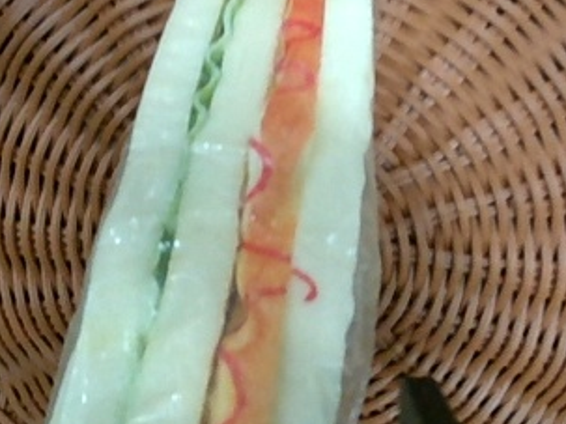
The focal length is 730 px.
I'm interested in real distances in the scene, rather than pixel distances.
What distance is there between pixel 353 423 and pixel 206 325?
0.036 metres

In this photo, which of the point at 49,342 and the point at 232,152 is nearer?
the point at 232,152

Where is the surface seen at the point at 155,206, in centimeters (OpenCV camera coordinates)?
(-2.5, -0.1, 14.2)

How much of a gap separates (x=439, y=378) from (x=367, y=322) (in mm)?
91

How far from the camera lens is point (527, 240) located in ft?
0.684

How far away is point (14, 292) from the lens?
225 mm

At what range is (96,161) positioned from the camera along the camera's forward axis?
215mm

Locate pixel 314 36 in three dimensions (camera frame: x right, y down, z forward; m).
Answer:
(0.007, -0.039, 0.157)

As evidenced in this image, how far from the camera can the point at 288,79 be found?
0.500 ft

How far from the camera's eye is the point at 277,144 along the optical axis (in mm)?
145

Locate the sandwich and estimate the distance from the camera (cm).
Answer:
(228, 297), 13.3 cm

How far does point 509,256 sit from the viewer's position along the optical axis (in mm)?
211

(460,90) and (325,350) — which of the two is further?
(460,90)

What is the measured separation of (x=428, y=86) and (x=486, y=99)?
1.6 cm

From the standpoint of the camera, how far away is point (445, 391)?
0.224 m

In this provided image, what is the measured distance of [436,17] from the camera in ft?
0.641

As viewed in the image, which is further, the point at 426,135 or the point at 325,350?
the point at 426,135

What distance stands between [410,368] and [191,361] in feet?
0.371
